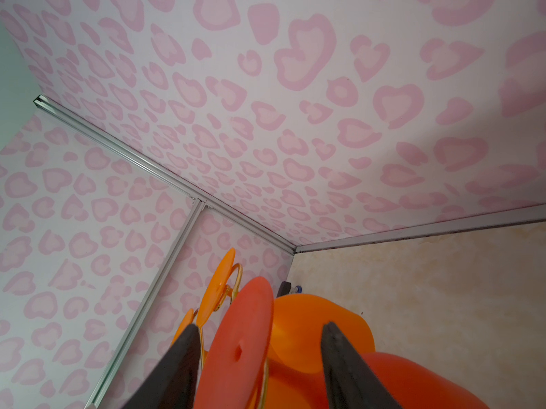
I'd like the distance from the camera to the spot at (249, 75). Maybe 35.7cm.
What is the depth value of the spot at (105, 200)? The camera is 68.8cm from the spot at (105, 200).
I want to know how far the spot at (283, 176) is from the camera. Somewhere near 54.4cm.
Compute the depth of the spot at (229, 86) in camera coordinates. I'd estimate 39.0cm.
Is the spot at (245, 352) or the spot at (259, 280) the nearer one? The closer one is the spot at (245, 352).
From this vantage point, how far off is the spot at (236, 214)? About 83.9cm from the camera.
